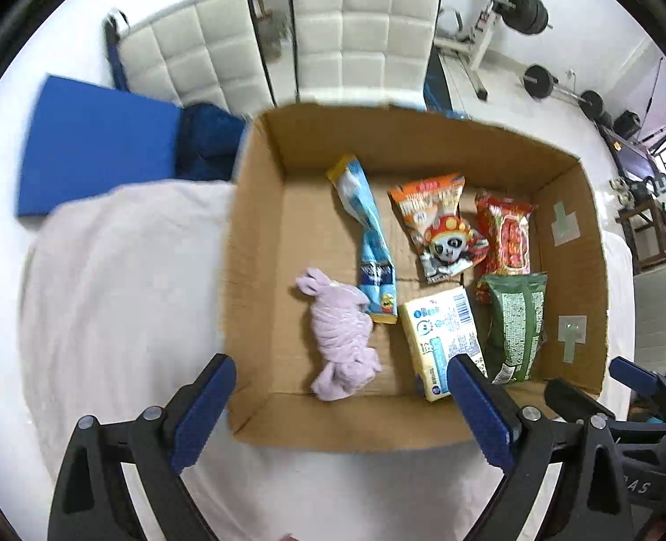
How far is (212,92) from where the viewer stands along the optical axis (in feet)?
1.933

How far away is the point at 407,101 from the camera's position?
704 millimetres

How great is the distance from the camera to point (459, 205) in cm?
27.1

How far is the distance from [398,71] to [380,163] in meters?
0.632

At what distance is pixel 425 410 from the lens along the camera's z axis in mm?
199

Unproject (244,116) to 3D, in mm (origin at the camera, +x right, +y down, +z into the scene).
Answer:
(-258, -444, 663)

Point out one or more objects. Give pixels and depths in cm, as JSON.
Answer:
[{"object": "red packet", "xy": [507, 238], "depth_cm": 23.8}, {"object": "lilac bunched cloth", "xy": [340, 336], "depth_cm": 21.8}, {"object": "blue snack packet", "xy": [371, 242], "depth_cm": 25.7}, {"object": "open cardboard box", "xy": [258, 224], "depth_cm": 22.3}, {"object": "yellow pack", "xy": [442, 339], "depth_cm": 21.0}, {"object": "green packet", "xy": [515, 326], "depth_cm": 20.4}]

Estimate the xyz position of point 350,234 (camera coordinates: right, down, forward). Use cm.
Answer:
(1.8, -3.7, 27.8)

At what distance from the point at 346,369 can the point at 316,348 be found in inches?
2.19

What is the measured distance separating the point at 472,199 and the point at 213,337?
32.2 cm

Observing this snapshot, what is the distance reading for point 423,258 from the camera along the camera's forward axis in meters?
0.262

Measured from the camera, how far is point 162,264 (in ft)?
0.908

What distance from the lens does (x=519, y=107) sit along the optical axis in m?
1.228

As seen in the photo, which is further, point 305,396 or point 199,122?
point 199,122

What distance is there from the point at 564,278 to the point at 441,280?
0.151 meters

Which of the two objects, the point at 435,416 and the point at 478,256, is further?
the point at 478,256

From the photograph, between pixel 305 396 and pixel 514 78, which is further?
pixel 514 78

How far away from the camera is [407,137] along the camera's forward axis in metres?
0.229
